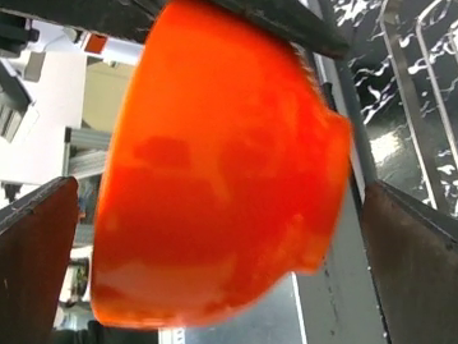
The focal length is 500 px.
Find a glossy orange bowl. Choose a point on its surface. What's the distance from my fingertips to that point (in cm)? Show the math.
Where the fingertips would meet: pixel (215, 183), depth ≈ 14.9 cm
Glossy orange bowl: pixel (226, 173), depth ≈ 11.8 cm
Ahead = object depth − fingertip depth = 11.8 − 14.9 = -3.1 cm
Right of the fingertips ≈ 0.3 cm
Down from the fingertips ≈ -0.6 cm
Total distance = √(ahead² + right² + down²) = √((-3.1)² + 0.3² + (-0.6)²) = 3.2 cm
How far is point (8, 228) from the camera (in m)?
0.100
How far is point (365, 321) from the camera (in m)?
0.484
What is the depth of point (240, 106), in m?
0.122
